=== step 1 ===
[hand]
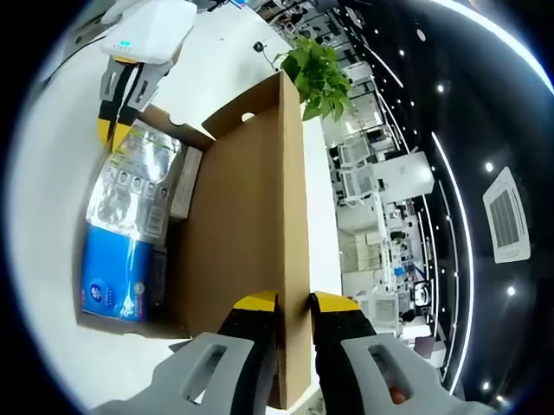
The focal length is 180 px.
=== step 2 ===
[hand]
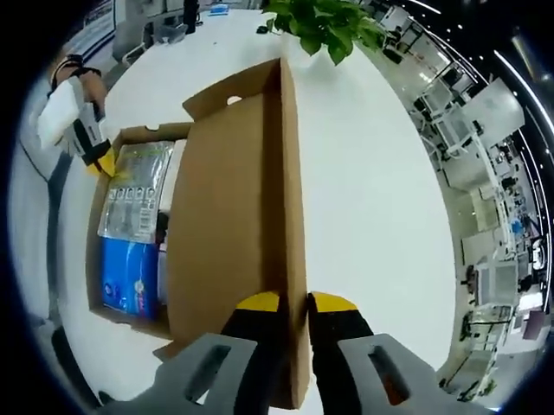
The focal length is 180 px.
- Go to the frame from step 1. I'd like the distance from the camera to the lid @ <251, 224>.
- 0.17 m
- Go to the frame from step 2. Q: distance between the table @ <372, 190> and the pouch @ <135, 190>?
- 0.46 m
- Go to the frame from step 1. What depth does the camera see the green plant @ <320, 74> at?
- 0.46 m
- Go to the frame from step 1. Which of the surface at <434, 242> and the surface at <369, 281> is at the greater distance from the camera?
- The surface at <434, 242>
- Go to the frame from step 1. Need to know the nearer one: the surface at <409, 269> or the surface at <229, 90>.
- The surface at <229, 90>
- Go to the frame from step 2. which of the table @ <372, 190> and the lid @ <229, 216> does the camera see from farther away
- The table
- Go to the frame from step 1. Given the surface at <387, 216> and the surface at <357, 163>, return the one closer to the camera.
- The surface at <357, 163>
